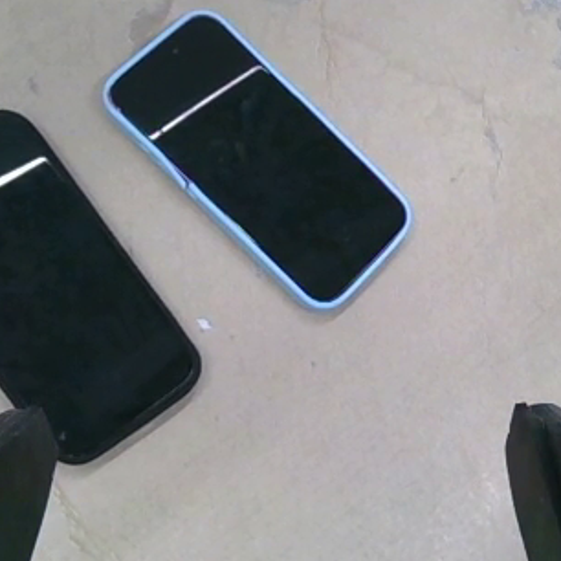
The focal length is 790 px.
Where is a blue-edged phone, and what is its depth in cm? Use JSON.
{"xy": [206, 107], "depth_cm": 37.3}
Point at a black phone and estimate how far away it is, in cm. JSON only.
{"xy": [50, 301], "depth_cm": 33.5}
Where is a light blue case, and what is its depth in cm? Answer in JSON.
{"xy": [200, 198], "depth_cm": 36.5}
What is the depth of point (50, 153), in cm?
34.9
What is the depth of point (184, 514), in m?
0.342
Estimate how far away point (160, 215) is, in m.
0.367
